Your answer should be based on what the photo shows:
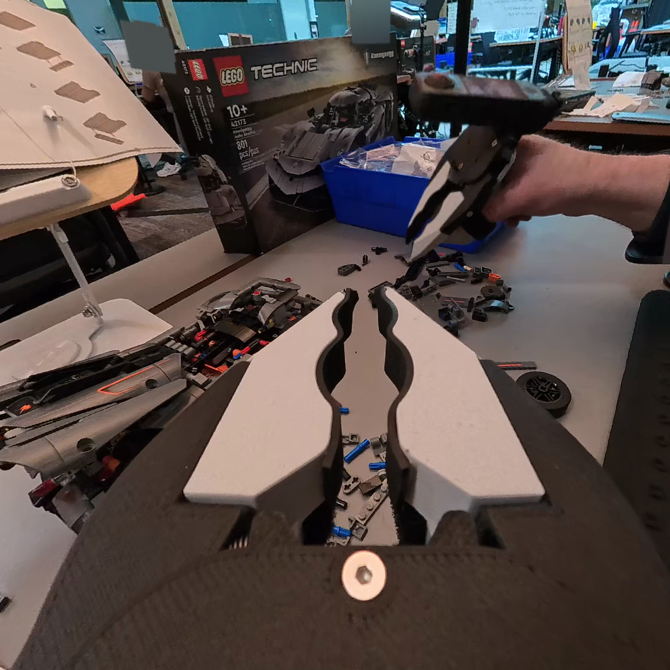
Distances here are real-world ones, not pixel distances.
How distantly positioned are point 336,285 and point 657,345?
0.350 metres

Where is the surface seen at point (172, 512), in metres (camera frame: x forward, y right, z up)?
(0.064, -0.027, -0.030)

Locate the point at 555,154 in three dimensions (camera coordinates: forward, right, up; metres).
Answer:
(0.312, 0.209, 0.169)

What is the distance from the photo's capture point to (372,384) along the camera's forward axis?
13.21 inches

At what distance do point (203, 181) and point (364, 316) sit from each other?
1.042 ft

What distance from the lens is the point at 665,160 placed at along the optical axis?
287 millimetres

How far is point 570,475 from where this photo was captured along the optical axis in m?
0.063

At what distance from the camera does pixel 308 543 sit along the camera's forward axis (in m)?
0.237

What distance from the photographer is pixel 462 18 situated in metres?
1.212

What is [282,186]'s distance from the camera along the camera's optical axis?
56.1 cm

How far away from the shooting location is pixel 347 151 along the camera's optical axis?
0.628 metres

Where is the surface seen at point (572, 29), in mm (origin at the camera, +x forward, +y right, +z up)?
(1504, 1099, 1403)

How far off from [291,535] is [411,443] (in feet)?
0.091

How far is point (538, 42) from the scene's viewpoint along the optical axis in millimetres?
4212

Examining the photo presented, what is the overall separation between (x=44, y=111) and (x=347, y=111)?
0.411 metres

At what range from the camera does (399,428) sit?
75 millimetres

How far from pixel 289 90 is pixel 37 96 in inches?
11.33

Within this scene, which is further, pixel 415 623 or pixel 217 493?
pixel 217 493

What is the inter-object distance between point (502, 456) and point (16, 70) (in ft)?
1.727
